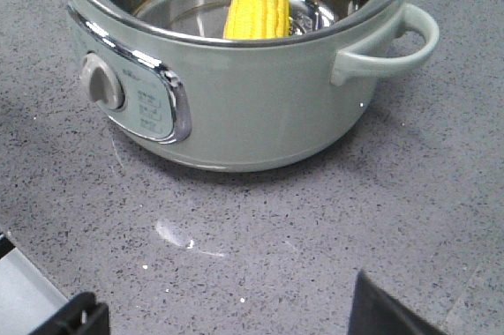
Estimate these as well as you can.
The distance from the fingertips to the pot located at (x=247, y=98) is eighteen centimetres.
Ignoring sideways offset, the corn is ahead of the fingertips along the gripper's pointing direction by twenty-five centimetres.
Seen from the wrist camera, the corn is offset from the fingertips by three centimetres right.
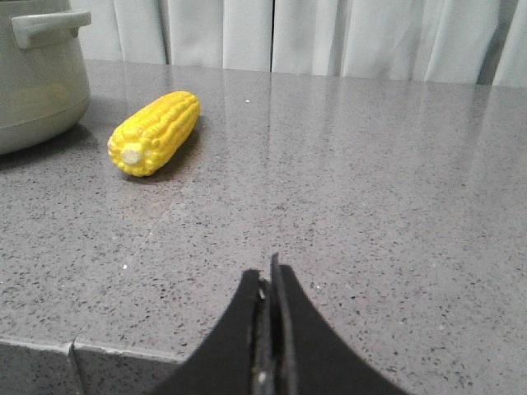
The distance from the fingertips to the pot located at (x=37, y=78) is thirty-three centimetres.
